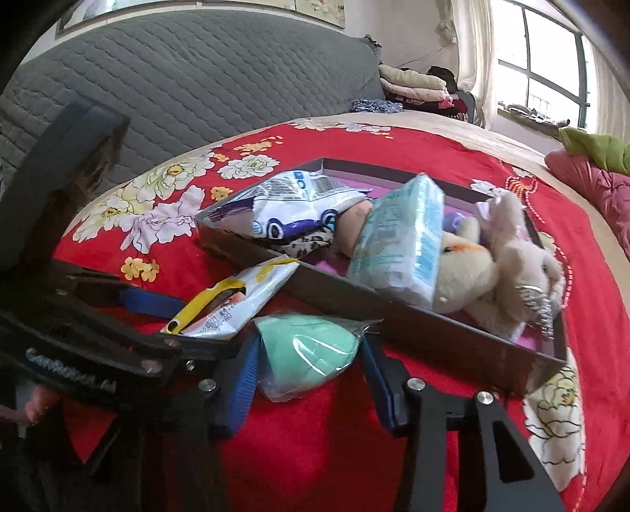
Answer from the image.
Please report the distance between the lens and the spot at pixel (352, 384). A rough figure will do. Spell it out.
Twelve centimetres
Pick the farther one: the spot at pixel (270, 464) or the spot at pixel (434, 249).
The spot at pixel (434, 249)
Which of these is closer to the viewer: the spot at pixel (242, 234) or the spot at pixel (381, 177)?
The spot at pixel (242, 234)
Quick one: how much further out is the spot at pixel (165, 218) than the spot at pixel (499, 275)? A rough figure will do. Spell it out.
Seventeen centimetres
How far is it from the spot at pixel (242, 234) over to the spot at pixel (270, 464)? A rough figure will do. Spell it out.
Thirteen centimetres
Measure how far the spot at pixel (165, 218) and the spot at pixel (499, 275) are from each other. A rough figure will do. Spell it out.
Thirty-five centimetres
